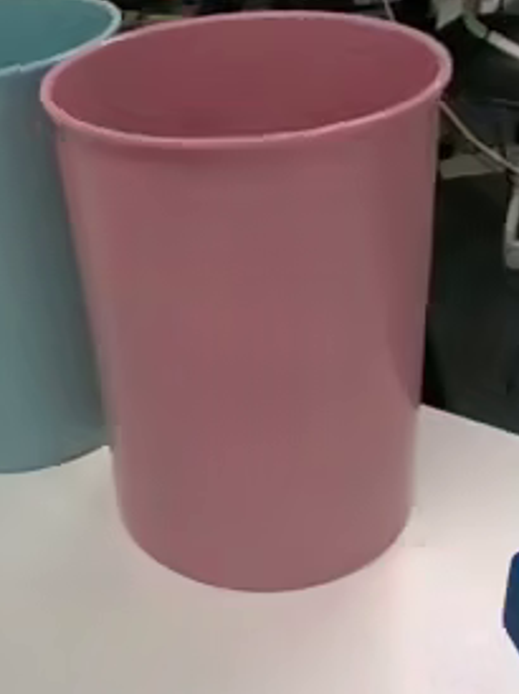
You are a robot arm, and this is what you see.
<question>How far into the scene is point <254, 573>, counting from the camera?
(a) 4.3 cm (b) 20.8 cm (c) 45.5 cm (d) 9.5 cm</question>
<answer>(c)</answer>
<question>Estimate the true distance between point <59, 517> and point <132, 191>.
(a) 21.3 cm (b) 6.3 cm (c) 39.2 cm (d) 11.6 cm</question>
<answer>(a)</answer>
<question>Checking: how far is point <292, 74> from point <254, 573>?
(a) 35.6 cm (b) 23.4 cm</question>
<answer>(b)</answer>
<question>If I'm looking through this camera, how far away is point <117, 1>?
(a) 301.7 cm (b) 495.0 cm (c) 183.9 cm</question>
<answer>(c)</answer>
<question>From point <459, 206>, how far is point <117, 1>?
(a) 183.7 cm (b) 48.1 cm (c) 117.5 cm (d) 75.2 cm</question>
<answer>(c)</answer>
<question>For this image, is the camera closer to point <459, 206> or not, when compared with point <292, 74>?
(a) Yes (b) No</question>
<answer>(b)</answer>
